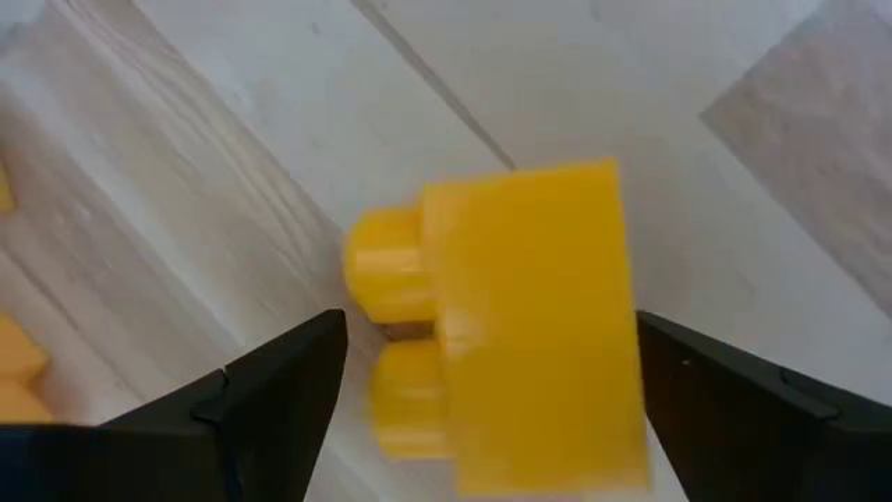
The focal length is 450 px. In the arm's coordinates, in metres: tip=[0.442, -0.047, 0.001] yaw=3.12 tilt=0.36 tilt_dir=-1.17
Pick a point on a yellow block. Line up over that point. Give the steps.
Yellow block: pixel (516, 335)
Where the gripper would land: (490, 333)
Gap right in the picture ≈ 0.006 m
Gap up in the picture ≈ 0.004 m
Picture right, in the arm's axes = (cos(yaw), sin(yaw)) = (cos(3.12), sin(3.12)) = (-1.000, 0.022)
Picture up, in the arm's axes = (-sin(yaw), cos(yaw)) = (-0.022, -1.000)
Move = gap right * picture right + gap up * picture up = 0.006 * (-1.000, 0.022) + 0.004 * (-0.022, -1.000) = (-0.006, -0.004) m
New position = tip + move = (0.442, -0.047) + (-0.006, -0.004) = (0.436, -0.051) m
Length of the move = sqrt((-0.006)^2 + (-0.004)^2) = 0.007 m
Lined up before the move (within 0.02 m)? 0.007 < 0.02, so yes
